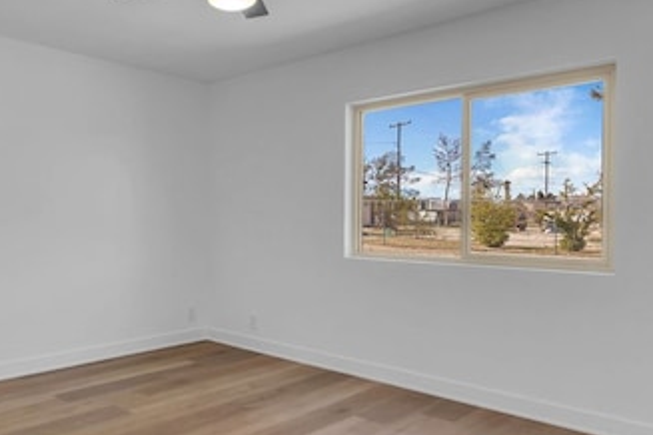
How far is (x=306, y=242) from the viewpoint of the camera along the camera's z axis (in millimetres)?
4613

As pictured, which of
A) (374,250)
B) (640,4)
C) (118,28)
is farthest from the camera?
(374,250)

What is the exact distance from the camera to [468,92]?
12.7ft

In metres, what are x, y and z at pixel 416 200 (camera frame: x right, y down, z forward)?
(0.63, -0.12, 4.19)

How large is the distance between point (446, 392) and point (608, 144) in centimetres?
181

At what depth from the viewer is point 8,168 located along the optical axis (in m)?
3.87

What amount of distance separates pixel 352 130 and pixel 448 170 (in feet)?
2.80

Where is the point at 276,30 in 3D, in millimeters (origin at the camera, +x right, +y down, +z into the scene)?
(-368, -1299, 3872)

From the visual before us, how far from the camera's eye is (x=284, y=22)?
3.71 m

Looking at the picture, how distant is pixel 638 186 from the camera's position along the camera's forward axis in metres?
3.15

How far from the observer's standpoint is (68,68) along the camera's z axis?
4.23m

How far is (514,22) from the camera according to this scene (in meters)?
3.55

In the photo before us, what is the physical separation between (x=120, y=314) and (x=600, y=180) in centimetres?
369

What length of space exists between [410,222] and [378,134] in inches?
29.2

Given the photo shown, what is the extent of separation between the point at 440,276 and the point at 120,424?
2.25 metres

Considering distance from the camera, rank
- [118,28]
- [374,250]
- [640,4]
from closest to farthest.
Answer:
[640,4], [118,28], [374,250]

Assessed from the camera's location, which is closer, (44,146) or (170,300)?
(44,146)

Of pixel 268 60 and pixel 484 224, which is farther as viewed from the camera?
pixel 268 60

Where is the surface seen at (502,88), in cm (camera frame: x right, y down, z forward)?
(110, -82, 373)

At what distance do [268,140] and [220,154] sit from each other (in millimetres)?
629

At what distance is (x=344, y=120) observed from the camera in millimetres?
4398

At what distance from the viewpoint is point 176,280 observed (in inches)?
199
